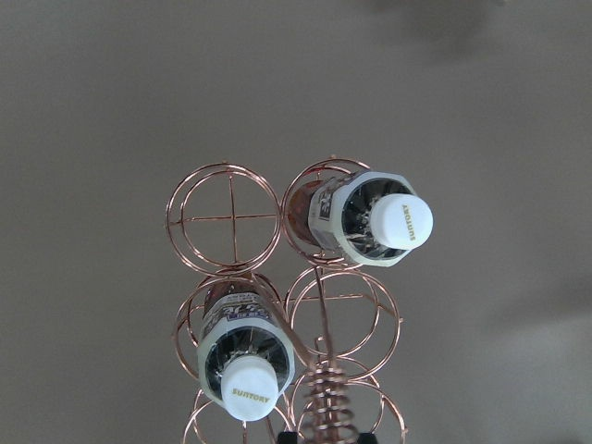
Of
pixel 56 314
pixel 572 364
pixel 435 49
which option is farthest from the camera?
pixel 572 364

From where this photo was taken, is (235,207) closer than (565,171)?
Yes

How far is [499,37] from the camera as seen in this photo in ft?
1.975

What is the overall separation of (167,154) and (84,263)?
6.59 inches

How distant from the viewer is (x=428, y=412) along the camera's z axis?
0.605m

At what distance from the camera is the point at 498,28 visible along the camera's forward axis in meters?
0.601

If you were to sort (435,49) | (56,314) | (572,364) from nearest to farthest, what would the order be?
(56,314) → (435,49) → (572,364)

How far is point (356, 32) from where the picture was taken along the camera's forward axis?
22.40 inches

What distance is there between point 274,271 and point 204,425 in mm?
218

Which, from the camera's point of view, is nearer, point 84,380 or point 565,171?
point 84,380

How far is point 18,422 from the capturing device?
518mm

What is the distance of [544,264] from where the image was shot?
0.626 metres

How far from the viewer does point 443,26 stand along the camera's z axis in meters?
0.588

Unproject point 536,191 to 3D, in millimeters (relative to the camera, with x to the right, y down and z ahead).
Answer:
(346, -47, 619)

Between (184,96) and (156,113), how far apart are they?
0.132 feet

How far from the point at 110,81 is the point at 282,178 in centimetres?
24.1

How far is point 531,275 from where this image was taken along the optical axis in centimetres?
62.4

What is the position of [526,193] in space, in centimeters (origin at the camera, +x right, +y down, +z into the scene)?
(33.0, -4.4, 61.7)

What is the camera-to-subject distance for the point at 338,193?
0.905 feet

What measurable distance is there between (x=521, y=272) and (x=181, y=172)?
0.495m

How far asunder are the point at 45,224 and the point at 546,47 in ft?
2.333

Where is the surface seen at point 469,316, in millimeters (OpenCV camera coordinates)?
(245, 131, 611)

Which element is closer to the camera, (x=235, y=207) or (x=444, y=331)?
(x=235, y=207)
